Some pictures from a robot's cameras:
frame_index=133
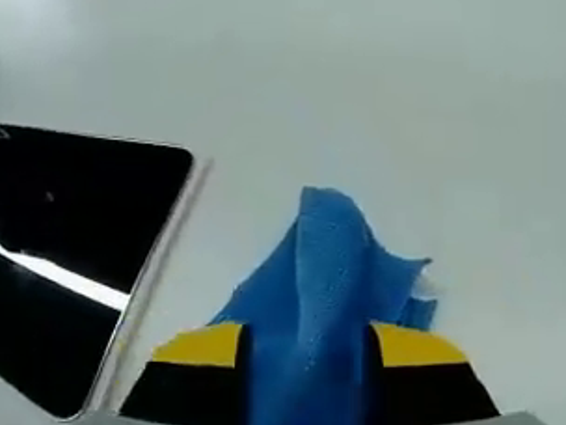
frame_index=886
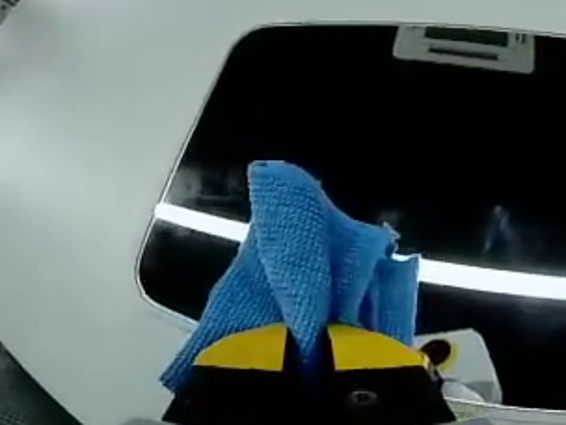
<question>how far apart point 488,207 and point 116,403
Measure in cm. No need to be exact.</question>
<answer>18cm</answer>
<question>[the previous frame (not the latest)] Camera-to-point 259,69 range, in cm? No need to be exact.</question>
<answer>25cm</answer>
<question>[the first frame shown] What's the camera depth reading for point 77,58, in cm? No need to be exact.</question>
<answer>31cm</answer>
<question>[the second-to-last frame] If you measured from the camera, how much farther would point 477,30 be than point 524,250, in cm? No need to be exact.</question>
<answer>10cm</answer>
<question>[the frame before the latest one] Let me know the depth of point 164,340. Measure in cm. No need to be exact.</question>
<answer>16cm</answer>
